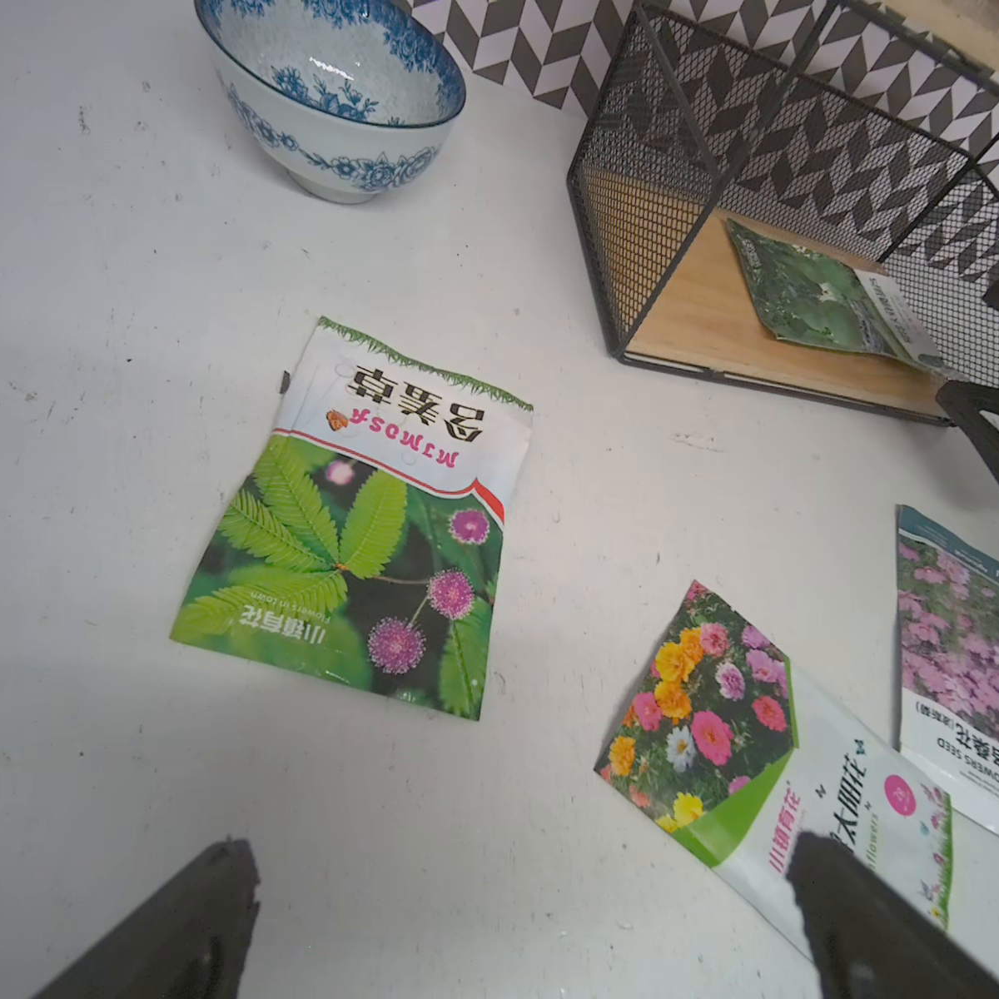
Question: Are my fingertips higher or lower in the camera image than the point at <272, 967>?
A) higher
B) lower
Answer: A

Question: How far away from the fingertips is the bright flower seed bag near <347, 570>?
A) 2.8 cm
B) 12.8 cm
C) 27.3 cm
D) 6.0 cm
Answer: B

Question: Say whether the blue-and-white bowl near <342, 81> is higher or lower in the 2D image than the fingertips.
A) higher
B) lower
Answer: A

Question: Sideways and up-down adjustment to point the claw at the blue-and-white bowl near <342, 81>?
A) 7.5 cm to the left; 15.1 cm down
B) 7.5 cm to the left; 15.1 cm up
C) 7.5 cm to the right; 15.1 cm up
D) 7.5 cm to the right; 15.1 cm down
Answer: B

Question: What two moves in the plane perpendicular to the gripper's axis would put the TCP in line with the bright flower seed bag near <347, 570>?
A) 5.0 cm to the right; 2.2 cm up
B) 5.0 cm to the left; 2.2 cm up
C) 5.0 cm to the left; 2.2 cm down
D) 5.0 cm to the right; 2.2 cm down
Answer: C

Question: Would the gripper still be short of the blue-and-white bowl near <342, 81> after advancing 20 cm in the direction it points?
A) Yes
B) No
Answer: A

